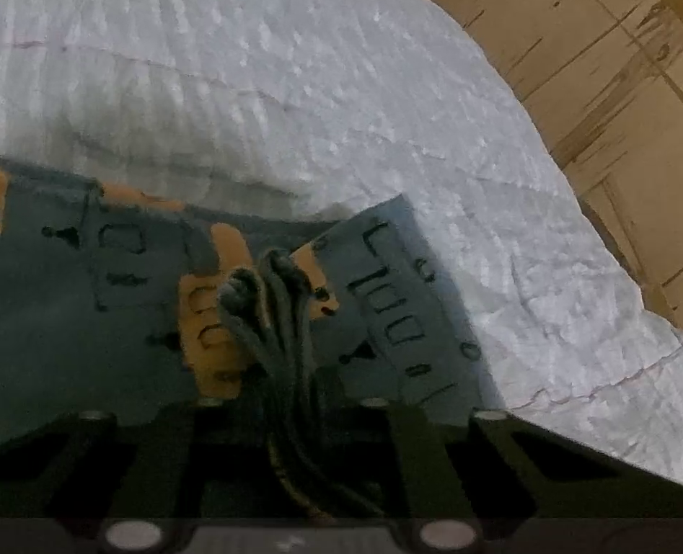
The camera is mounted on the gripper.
[request] Which is the more faraway one, the spot at (447, 540) or the quilt at (143, 4)?
1: the quilt at (143, 4)
2: the spot at (447, 540)
[reply] 1: the quilt at (143, 4)
[request] The spot at (640, 431): more than 15 centimeters from the lens or not?
1: Yes
2: No
[reply] 1: Yes
[request] Say how much deeper the spot at (215, 39) sits than the spot at (117, 193).
1: 10.4 centimeters
2: 16.7 centimeters
[reply] 1: 10.4 centimeters
[request] Can you tell how far the spot at (141, 308) is from the camera?
1: 30.3 centimeters
2: 16.7 centimeters
[reply] 2: 16.7 centimeters
[request] What's the range from the camera to the spot at (26, 65)?
1: 12.4 centimeters
2: 31.7 centimeters
3: 50.7 centimeters
4: 19.8 centimeters
[reply] 4: 19.8 centimeters
[request] At what distance from the camera does the spot at (631, 320) appear?
1: 75.9 centimeters
2: 204.7 centimeters
3: 46.2 centimeters
4: 124.6 centimeters
[reply] 3: 46.2 centimeters
